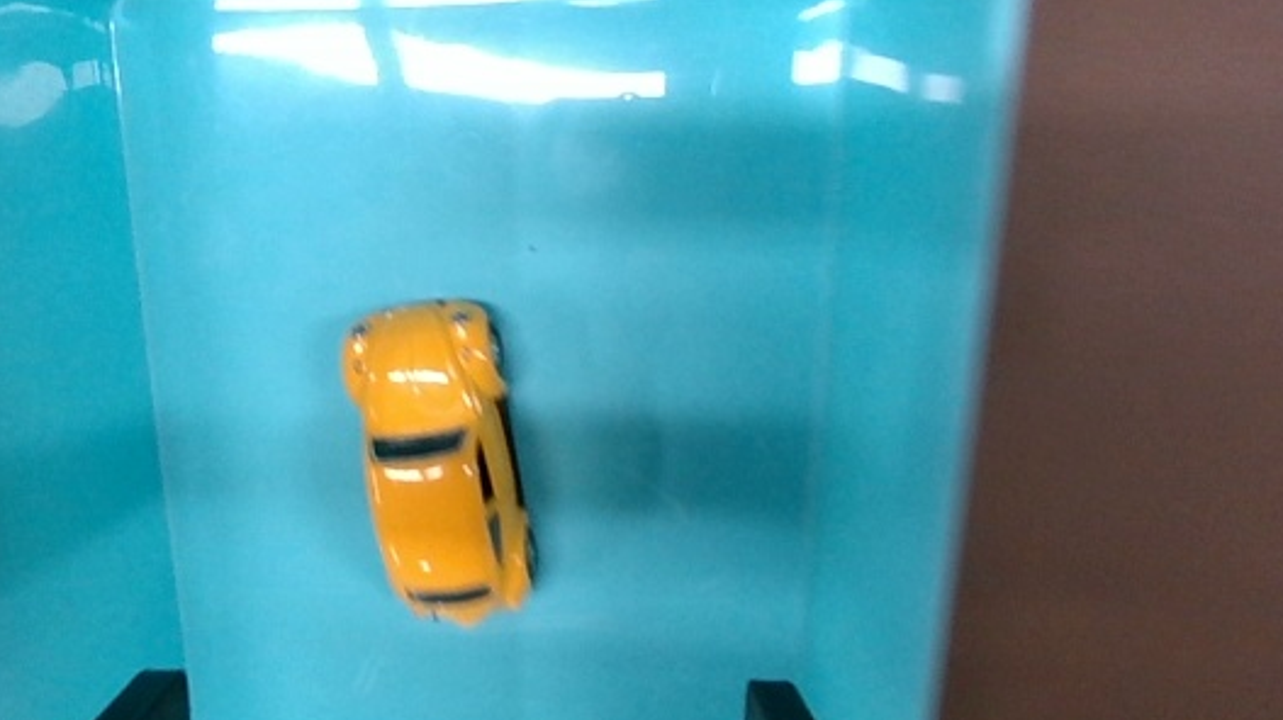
> Looking at a transparency of this image from the side where it reads correctly, is the car to the left or right? Format: JSON
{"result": "left"}
> Should a rope on the car be pulled leftwards to centre it in the frame? Format: JSON
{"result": "no"}
